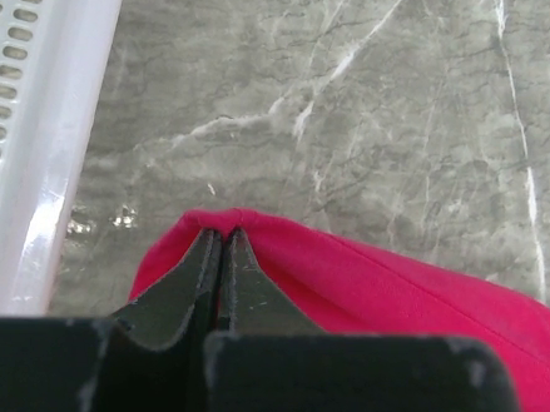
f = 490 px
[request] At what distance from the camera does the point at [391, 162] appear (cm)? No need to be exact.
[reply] The point at [391, 162] sits about 27 cm away.
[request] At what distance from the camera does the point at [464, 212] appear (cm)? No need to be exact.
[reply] The point at [464, 212] sits about 28 cm away.
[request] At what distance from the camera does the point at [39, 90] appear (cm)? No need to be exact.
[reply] The point at [39, 90] sits about 22 cm away.
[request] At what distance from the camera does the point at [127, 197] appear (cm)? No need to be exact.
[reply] The point at [127, 197] sits about 23 cm away.
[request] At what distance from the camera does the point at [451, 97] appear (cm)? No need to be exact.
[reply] The point at [451, 97] sits about 28 cm away.
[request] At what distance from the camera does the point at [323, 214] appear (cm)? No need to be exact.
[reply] The point at [323, 214] sits about 26 cm away.
